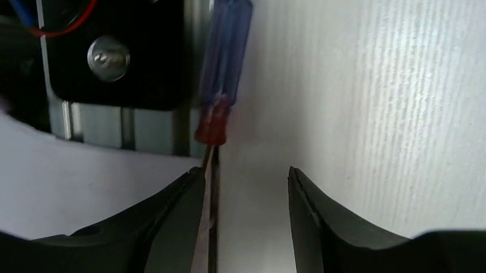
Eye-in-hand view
(1) If someone wants the gripper to touch the screw at (109, 59), which way, left or right, should they move it in the camera's view?
Solution: left
(2) To tow the screw at (109, 59) toward the nearer side edge of the picture, do you pull it right?
Solution: no
